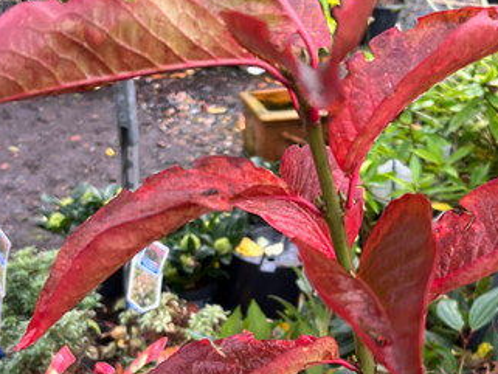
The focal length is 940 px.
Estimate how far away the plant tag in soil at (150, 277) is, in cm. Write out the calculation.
Edge pixels: (153, 242), (141, 314)
Actual size ≈ 18.2 cm
Size in pixels = √((153 - 141)² + (314 - 242)²) = 73 px
Distance from the camera = focal length × actual size / size in pixels = 940 × 18.2 / 73 = 234.4 cm
